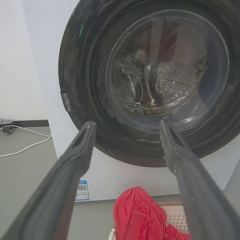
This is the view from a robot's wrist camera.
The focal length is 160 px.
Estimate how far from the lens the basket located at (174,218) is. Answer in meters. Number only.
0.490

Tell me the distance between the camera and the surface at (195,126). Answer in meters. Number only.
0.450

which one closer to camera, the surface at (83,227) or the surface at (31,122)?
surface at (83,227)

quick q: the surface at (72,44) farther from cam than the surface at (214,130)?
No.

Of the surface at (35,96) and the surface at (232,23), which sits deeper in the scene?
surface at (35,96)

